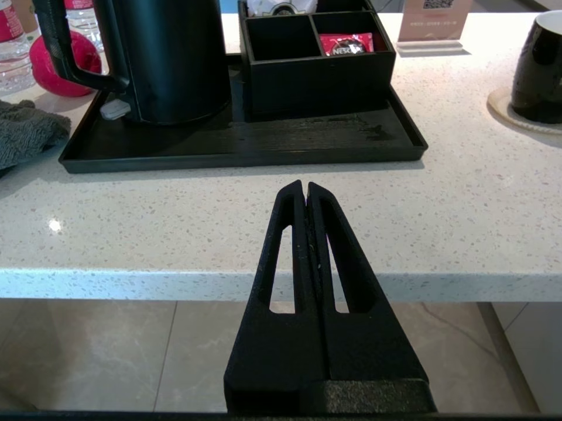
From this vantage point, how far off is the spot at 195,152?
389 millimetres or so.
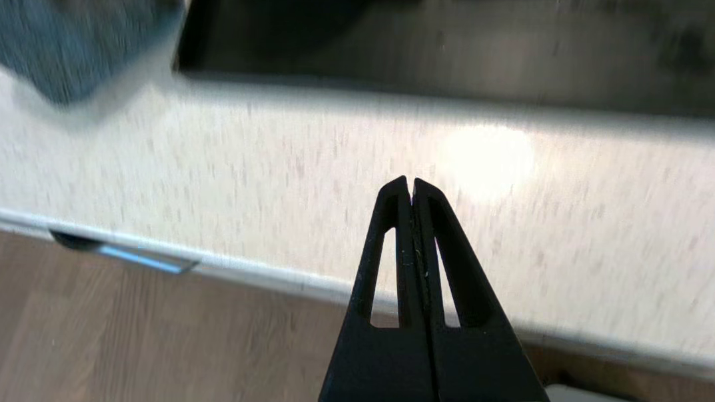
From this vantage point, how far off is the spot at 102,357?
1152 millimetres or so.
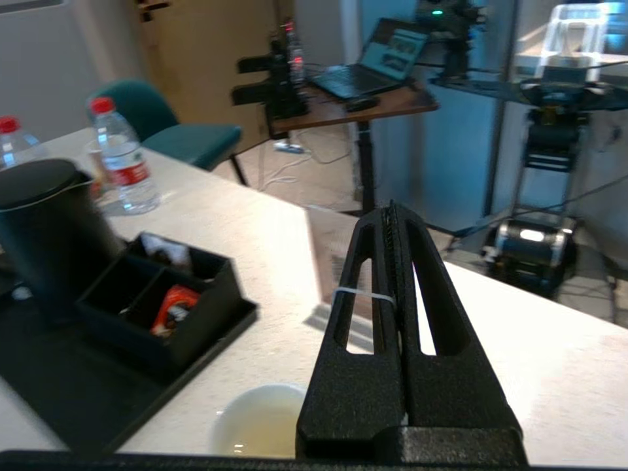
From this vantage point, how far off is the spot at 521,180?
1203 millimetres or so.
